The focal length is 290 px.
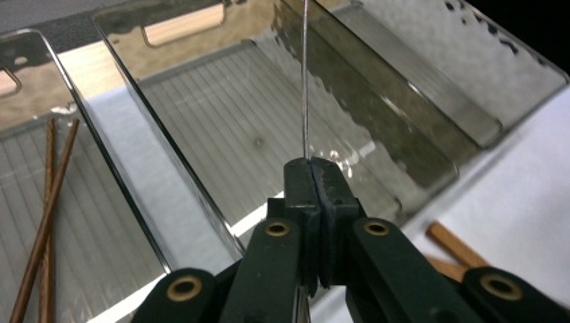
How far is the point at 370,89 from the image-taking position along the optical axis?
257 millimetres

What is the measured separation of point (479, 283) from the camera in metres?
0.06

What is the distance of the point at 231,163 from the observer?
26.5 cm

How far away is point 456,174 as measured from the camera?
0.20 meters

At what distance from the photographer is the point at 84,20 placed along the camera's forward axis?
45.60 inches

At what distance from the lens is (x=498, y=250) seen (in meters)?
0.26

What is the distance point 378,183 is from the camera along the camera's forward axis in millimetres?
275

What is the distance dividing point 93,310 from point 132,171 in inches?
4.17

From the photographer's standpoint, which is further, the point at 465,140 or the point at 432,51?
the point at 432,51

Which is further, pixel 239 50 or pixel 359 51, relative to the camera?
pixel 239 50

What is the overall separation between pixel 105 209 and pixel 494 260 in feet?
1.09

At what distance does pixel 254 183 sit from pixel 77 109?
0.18 metres

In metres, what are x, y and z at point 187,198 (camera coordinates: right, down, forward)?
(-0.082, 0.031, 0.245)

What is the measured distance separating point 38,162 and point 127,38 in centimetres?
12.8

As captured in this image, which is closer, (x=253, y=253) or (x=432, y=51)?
(x=253, y=253)

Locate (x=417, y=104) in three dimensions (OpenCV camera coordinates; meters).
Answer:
(0.107, -0.046, 0.235)

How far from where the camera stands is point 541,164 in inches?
12.44

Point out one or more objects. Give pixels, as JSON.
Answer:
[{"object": "rod", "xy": [305, 81]}]
